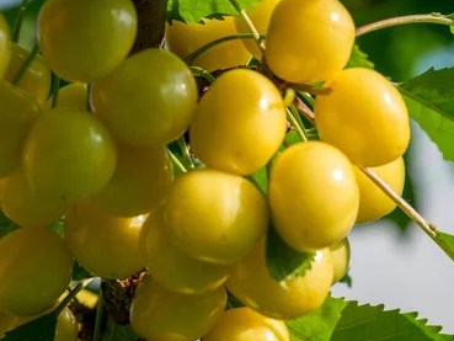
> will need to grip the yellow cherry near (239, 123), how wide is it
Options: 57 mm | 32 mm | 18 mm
18 mm
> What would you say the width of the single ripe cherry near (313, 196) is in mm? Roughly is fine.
17 mm
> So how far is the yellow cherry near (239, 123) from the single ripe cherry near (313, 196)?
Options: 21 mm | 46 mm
21 mm
